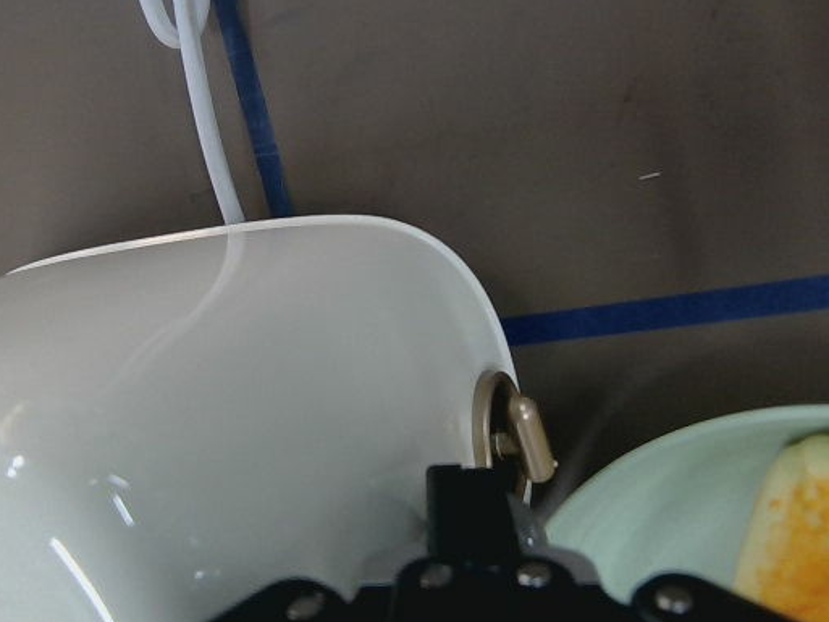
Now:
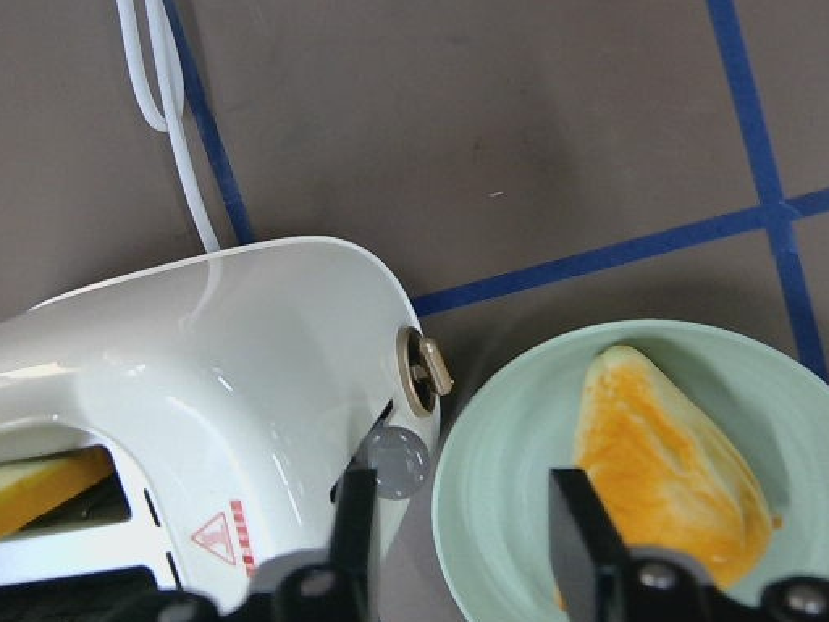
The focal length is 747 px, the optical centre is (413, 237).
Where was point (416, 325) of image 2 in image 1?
[508, 369]
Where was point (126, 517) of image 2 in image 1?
out of view
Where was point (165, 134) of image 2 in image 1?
[177, 53]
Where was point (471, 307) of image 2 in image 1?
[592, 342]
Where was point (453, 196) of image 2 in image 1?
[582, 173]
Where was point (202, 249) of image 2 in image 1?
[221, 219]
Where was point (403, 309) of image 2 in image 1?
[491, 342]
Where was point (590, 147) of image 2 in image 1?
[820, 113]
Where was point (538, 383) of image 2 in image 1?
[687, 471]
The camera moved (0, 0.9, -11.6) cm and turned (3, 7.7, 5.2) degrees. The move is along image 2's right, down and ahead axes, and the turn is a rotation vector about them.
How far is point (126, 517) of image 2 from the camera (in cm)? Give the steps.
In image 1: out of view, so can't triangulate
Estimated depth: about 23.6 cm
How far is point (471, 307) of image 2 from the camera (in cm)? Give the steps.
In image 1: (592, 342)
Lens distortion: small
Corrected for the turn = (592, 342) rotated by (-3, -7.7, -5.2) degrees = (500, 367)
Shift in y = 367 - 307 = 60 px
Pixels from centre = 367 - 237 = 130 px
Depth = (focal length * move down - pixels from centre * move ahead) / shift = (747 * 0.9 - 130 * (-11.6)) / 60 = (672.3 - (-1508)) / 60 = 2180.3 / 60 = 36.3 cm
